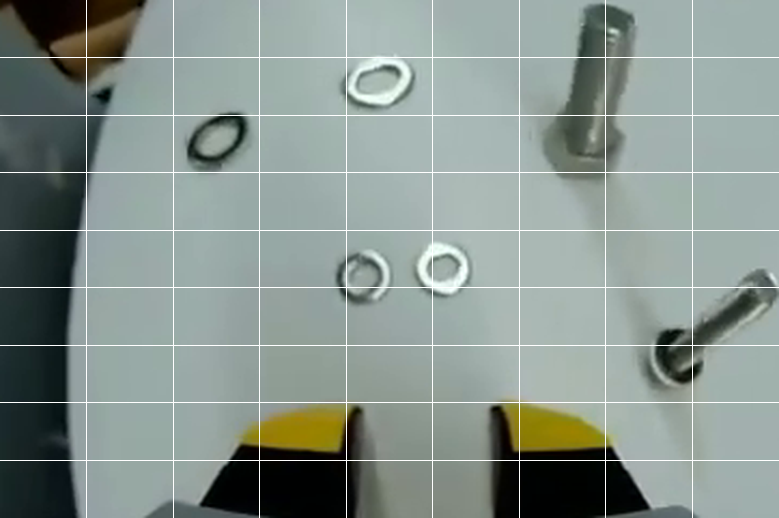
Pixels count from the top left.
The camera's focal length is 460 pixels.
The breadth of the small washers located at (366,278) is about 1.9cm.
